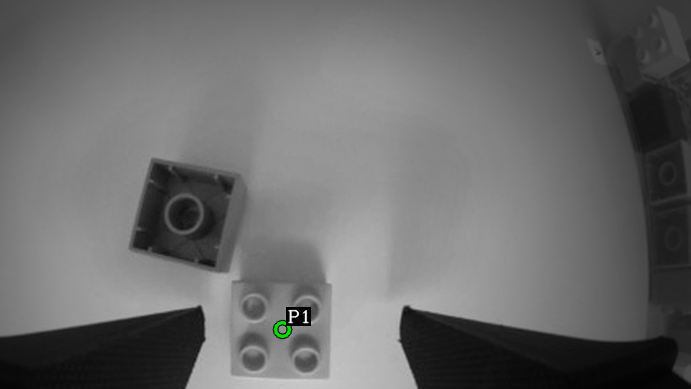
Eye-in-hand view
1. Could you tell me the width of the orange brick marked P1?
3.1 cm
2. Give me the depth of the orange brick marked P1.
11.1 cm
